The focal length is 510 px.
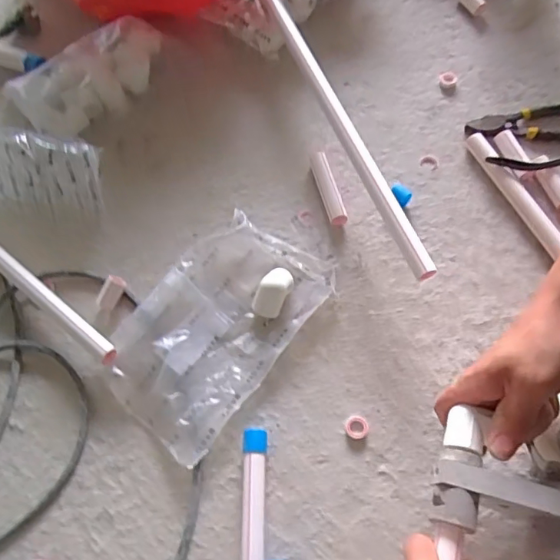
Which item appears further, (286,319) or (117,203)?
(117,203)

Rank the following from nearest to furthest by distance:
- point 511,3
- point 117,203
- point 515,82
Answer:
point 117,203 < point 515,82 < point 511,3

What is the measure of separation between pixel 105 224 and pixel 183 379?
8.45 inches

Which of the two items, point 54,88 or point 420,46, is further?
point 420,46

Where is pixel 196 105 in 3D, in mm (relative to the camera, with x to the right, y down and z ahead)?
(-109, -225, 668)

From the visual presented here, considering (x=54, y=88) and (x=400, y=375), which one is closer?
(x=400, y=375)

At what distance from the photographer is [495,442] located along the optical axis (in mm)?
394

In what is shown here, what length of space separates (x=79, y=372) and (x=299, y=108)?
0.418 m

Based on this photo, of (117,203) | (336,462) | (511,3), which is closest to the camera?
(336,462)

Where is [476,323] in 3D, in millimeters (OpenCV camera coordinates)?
(204, 45, 540)

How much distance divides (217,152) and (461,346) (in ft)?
1.204

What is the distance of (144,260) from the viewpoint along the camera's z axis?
585 mm

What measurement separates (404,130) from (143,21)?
1.222ft

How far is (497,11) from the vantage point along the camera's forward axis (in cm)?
74.7

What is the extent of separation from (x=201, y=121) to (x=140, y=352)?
313 mm

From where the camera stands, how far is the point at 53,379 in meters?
0.524

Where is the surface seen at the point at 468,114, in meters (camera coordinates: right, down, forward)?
(0.236, -0.207, 0.662)

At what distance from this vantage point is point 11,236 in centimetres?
58.7

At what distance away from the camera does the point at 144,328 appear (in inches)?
21.10

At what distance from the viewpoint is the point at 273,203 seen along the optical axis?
61.2 cm

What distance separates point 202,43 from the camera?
2.269 ft

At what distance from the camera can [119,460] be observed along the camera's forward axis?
486 mm

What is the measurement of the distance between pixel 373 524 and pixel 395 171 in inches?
15.51
